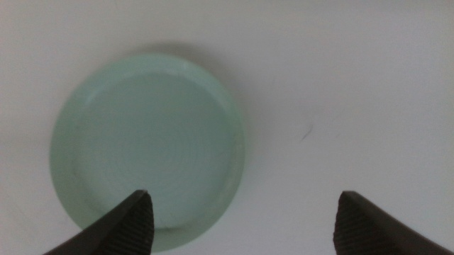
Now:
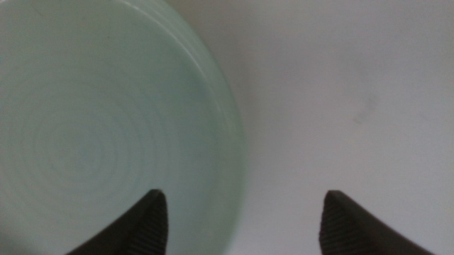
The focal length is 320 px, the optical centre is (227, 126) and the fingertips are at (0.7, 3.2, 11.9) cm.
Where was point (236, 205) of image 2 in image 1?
[239, 183]
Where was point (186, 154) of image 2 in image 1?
[214, 152]
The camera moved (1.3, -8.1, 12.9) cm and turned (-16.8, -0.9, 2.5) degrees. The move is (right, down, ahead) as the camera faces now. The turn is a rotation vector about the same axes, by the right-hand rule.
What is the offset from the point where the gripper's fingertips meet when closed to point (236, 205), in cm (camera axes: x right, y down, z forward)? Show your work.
Same point in image 1: (239, 183)
Lens distortion: small
Corrected for the turn = (239, 183) rotated by (16.8, 0.9, -2.5) degrees = (244, 88)
Parallax in y = 88 - 205 = -117 px
Pixels from centre = 88 - 126 = -38 px
Depth = (focal length * move down - pixels from centre * move ahead) / parallax = (320 * (-8.1) - (-38) * 12.9) / (-117) = (-2592 - (-490.2)) / (-117) = -2101.8 / (-117) = 18.0 cm
Right of the camera = (x - centre x) * depth / focal length = (236 - 227) * 18.0 / 320 = 0.5 cm
Down from the camera = (y - centre y) * depth / focal length = (205 - 126) * 18.0 / 320 = 4.4 cm
From the fingertips = (right, down, depth) - fingertips = (0.5, 4.4, 18.0) - (0.7, 3.2, 11.9) = (-0.2, 1.2, 6.1) cm
Between the fingers? no
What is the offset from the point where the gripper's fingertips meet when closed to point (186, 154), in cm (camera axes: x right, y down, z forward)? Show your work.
Same point in image 1: (214, 152)
Lens distortion: small
Corrected for the turn = (214, 152) rotated by (16.8, 0.9, -2.5) degrees = (218, 58)
Parallax in y = 58 - 154 = -96 px
Pixels from centre = 58 - 126 = -68 px
Depth = (focal length * move down - pixels from centre * move ahead) / parallax = (320 * (-8.1) - (-68) * 12.9) / (-96) = (-2592 - (-877.2)) / (-96) = -1714.8 / (-96) = 17.9 cm
Right of the camera = (x - centre x) * depth / focal length = (186 - 227) * 17.9 / 320 = -2.3 cm
Down from the camera = (y - centre y) * depth / focal length = (154 - 126) * 17.9 / 320 = 1.6 cm
From the fingertips = (right, down, depth) - fingertips = (-2.3, 1.6, 17.9) - (0.7, 3.2, 11.9) = (-3.0, -1.6, 6.0) cm
Between the fingers? no
